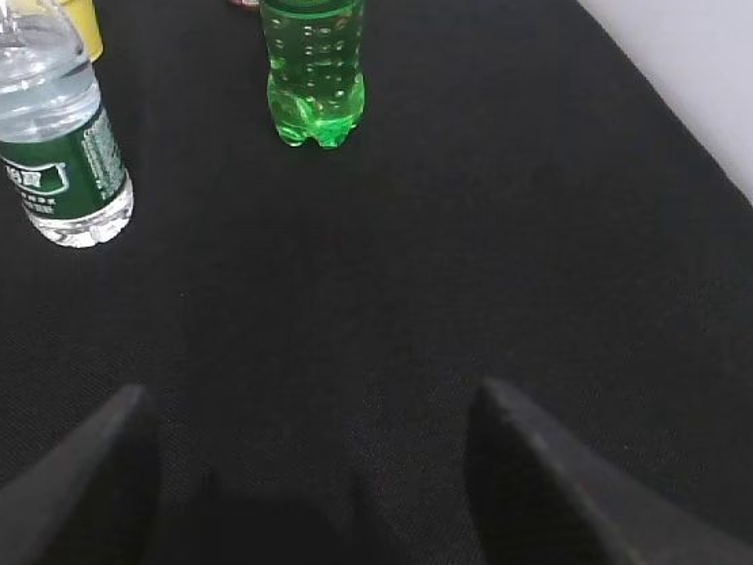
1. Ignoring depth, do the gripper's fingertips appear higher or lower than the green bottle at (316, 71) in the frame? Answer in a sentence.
The gripper's fingertips are lower in the frame.
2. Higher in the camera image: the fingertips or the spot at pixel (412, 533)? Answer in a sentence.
In the camera image, the fingertips appear higher than the spot at pixel (412, 533).
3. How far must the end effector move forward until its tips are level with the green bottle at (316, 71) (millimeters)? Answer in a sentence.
Looking down the gripper's axis, the fingertips are behind the green bottle at (316, 71) by 272 mm.
